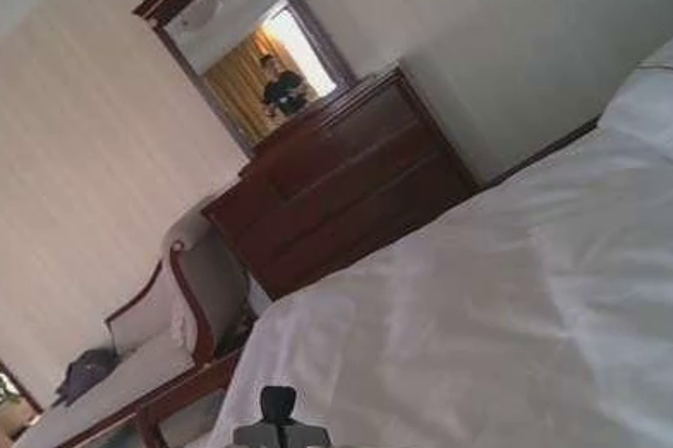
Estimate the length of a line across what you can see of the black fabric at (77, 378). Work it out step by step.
True size ≈ 45.2 cm
Edges: (57, 394), (113, 351)
Size in pixels = √((113 − 57)² + (394 − 351)²) = 71 px
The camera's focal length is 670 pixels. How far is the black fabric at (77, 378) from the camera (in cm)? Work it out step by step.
Depth = focal length × true size / size in pixels = 670 × 45.2 / 71 = 426.5 cm
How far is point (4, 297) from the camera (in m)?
4.438
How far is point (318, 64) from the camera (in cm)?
339.2
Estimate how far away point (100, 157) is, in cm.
389.5
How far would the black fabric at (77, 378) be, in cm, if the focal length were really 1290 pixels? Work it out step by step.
Depth = focal length × true size / size in pixels = 1290 × 45.2 / 71 = 821.2 cm
